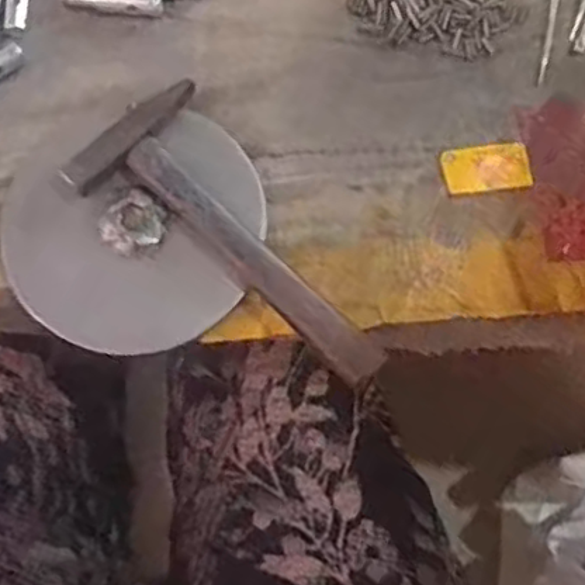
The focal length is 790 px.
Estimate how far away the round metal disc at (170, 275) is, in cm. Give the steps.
Edge pixels: (0, 232), (266, 232)
Physical span parallel to the image plane ≈ 13.4 cm
Apparent span = 266 - 0 = 266 px
Distance = focal length × physical span / apparent span = 790 × 13.4 / 266 = 39.8 cm
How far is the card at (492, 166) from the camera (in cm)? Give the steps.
Edge pixels: (440, 174), (529, 163)
Physical span parallel to the image plane ≈ 4.7 cm
Apparent span = √((529 - 440)² + (174 - 163)²) = 90 px
Distance = focal length × physical span / apparent span = 790 × 4.7 / 90 = 41.3 cm
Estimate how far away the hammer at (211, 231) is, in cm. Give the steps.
Edge pixels: (155, 93), (363, 388)
Physical span parallel to the image plane ≈ 17.7 cm
Apparent span = √((363 - 155)² + (388 - 93)²) = 361 px
Distance = focal length × physical span / apparent span = 790 × 17.7 / 361 = 38.7 cm
